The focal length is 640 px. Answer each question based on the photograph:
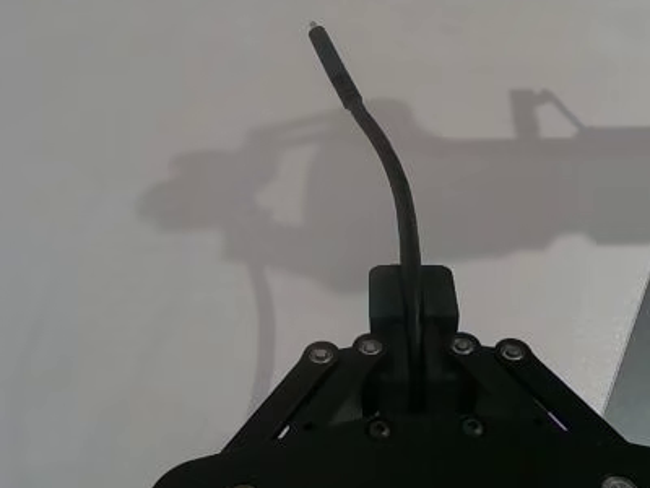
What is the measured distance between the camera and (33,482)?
217 mm

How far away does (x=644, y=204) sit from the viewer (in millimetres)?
254

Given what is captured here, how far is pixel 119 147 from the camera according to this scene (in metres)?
0.296

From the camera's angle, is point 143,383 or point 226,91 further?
point 226,91

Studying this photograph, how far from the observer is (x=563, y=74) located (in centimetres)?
29.9

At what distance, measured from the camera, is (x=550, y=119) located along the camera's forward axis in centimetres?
28.4

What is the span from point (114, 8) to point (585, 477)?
0.336 metres

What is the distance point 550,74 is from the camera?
11.78 inches

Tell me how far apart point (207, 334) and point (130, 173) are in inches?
3.48

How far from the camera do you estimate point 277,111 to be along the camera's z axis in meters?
0.300

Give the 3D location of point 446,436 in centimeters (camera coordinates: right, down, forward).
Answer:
(2.1, 3.3, 10.9)

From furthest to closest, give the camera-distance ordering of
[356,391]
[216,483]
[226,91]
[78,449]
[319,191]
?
[226,91]
[319,191]
[78,449]
[356,391]
[216,483]

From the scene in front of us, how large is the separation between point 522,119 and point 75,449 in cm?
22.2

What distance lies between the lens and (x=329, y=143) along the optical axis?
0.286 m

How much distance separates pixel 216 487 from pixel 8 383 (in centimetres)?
16.3

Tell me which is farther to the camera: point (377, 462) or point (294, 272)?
point (294, 272)

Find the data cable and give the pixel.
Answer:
[394, 183]

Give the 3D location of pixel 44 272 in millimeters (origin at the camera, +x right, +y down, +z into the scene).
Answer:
(-109, 11, 262)
